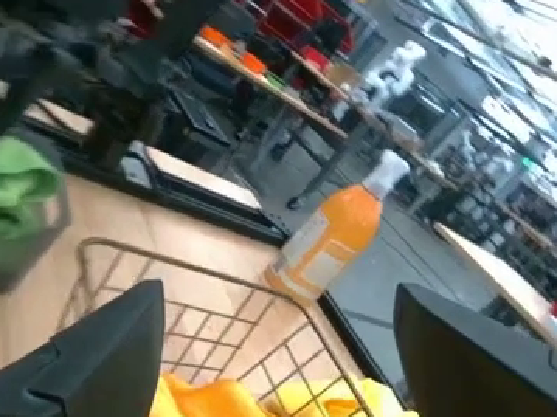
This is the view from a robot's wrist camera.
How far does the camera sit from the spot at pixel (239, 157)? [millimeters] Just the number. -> 3873
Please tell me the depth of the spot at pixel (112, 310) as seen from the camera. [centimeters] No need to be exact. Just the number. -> 8
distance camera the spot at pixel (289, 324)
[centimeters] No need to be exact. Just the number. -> 67
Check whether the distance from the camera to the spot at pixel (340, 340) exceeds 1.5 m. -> Nope.
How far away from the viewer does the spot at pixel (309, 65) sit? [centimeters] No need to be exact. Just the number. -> 399
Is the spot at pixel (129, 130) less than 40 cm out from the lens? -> Nope.
